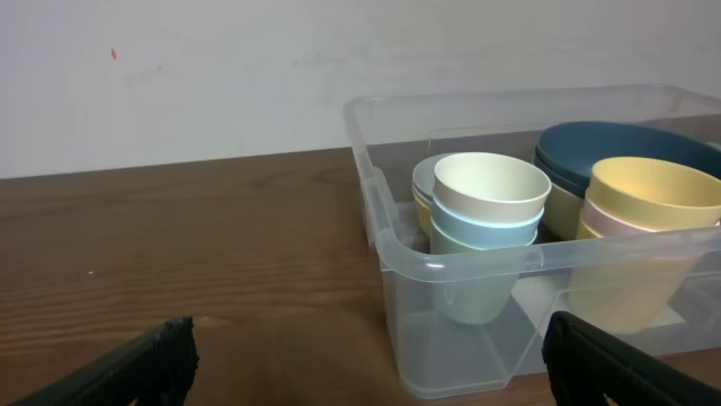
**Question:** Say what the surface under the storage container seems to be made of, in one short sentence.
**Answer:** It seems to be made of dark brown wood or a wood-look material.

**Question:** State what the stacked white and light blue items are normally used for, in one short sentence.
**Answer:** They are cups, normally used for holding drinks.

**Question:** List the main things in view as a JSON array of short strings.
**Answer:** ["clear plastic bin", "stacked pastel cups", "dark blue bowl or plate", "brown wooden surface", "pale wall", "black gripper fingers"]

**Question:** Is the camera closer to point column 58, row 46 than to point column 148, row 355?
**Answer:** No.

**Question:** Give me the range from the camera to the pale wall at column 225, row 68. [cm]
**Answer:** 52.0 cm.

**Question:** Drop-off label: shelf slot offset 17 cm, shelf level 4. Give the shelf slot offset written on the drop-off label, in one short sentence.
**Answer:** The shelf slot offset is 17 cm.

